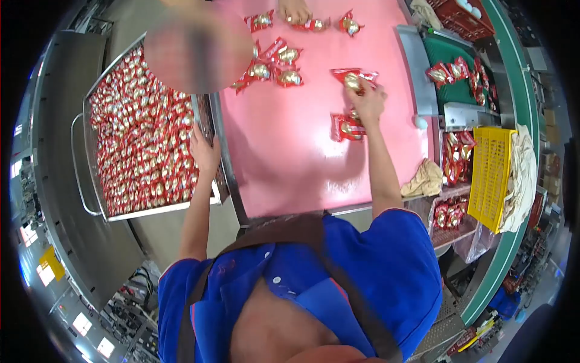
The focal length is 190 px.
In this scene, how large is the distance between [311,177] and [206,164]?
1.094ft

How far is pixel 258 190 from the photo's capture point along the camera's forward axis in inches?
25.29

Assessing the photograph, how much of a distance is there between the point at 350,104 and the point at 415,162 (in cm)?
33.8

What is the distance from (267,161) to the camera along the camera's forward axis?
603 mm

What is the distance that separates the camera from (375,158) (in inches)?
17.22

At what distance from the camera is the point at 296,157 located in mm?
598

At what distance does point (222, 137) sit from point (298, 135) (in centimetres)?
26.0

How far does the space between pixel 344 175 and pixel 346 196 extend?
3.05 inches

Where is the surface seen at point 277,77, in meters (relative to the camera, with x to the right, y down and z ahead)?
(-0.054, -0.334, 0.508)

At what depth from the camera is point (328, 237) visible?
0.898 ft

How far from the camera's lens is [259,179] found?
0.624m

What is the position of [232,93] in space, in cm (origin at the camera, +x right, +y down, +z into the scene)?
(-20.6, -30.3, 54.2)

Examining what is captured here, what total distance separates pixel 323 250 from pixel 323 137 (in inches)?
16.74

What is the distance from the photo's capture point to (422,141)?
1.857 feet

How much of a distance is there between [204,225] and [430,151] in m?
0.814

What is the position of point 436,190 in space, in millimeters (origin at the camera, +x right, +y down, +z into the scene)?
(570, 23, 587)

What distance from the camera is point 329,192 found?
24.85 inches

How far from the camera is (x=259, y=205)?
662 millimetres
